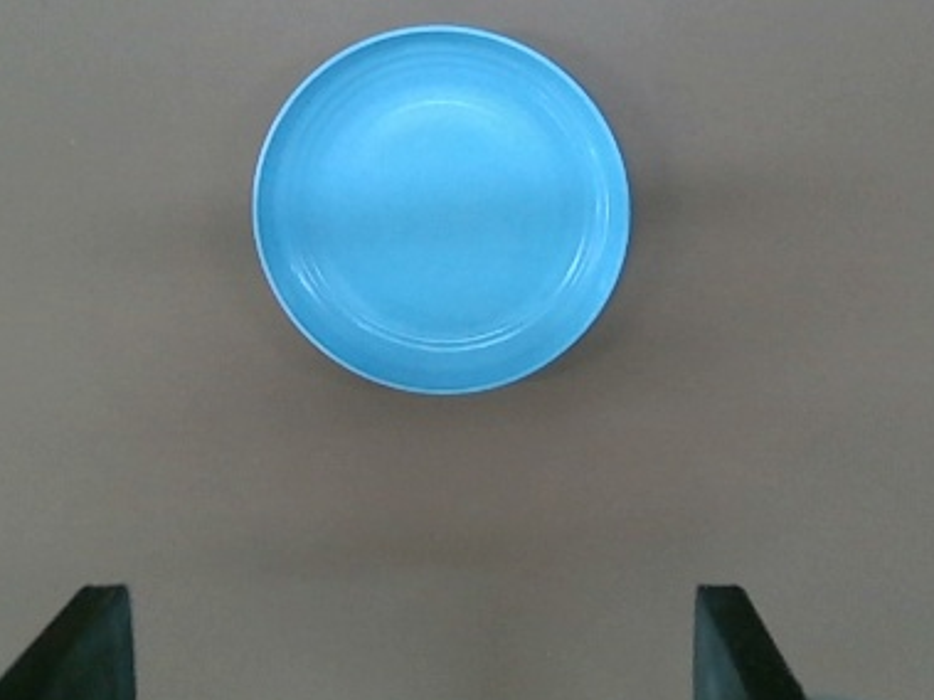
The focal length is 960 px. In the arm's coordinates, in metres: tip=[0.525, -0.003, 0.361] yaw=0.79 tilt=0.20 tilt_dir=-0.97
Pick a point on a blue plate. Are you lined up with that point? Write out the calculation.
Blue plate: at (437, 178)
Spot straight below the gripper: (480, 173)
Gap right in the image ≈ -0.023 m
Gap up in the image ≈ -0.002 m
Image right, in the arm's axes = (cos(yaw), sin(yaw)) = (cos(0.79), sin(0.79)) = (0.704, 0.710)
Image up, in the arm's axes = (-sin(yaw), cos(yaw)) = (-0.710, 0.704)
Move = gap right * image right + gap up * image up = -0.023 * (0.704, 0.710) + (-0.002) * (-0.710, 0.704) = (-0.015, -0.018) m
Goal = tip + move = (0.525, -0.003) + (-0.015, -0.018) = (0.510, -0.021) m
Length of the move = sqrt((-0.015)^2 + (-0.018)^2) = 0.023 m
Lined up (within 0.02 m)? 0.023 >= 0.02, so no
